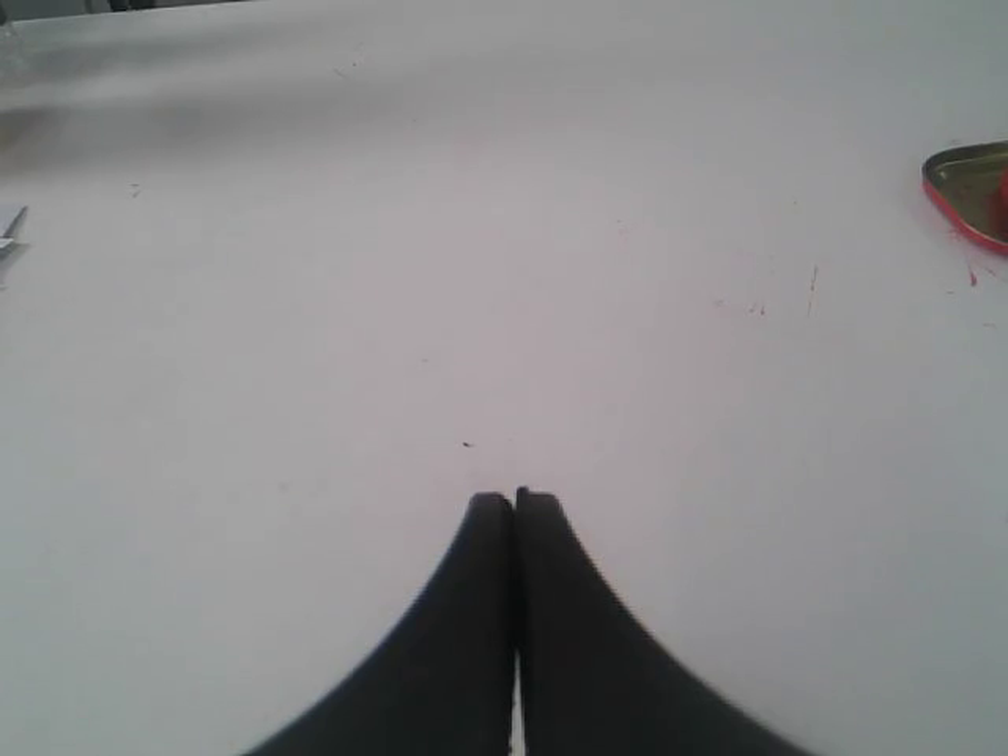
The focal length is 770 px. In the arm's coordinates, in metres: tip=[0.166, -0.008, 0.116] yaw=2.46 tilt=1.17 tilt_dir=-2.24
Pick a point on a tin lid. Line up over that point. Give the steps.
Tin lid: pixel (972, 189)
Going straight down, the gripper lands: below the image
Error right in the image ≈ 0.223 m
Error up in the image ≈ 0.260 m
Image right, in the arm's axes = (cos(yaw), sin(yaw)) = (cos(2.46), sin(2.46)) = (-0.777, 0.630)
Image up, in the arm's axes = (-sin(yaw), cos(yaw)) = (-0.630, -0.777)
Move = error right × image right + error up × image up = 0.223 × (-0.777, 0.630) + 0.260 × (-0.630, -0.777) = (-0.337, -0.062) m
Target = tip + move = (0.166, -0.008) + (-0.337, -0.062) = (-0.171, -0.070) m
Length of the move = √((-0.337)² + (-0.062)²) = 0.343 m
Already lined up (within 0.02 m)? 0.343 ≥ 0.02, so no
